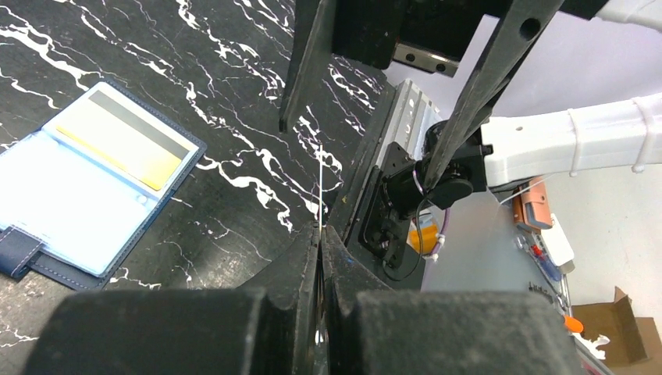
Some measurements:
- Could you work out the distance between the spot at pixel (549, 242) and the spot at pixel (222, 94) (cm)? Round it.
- About 73 centimetres apart.
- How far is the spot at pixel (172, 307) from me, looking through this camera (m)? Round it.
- It's about 0.03 metres away.
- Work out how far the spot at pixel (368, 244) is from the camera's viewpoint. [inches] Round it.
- 16 inches from the camera.
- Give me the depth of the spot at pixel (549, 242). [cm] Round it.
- It's 73 centimetres away.
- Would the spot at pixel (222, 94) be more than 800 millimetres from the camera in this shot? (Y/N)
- N
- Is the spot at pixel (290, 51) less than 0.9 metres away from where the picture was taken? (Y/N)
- Y
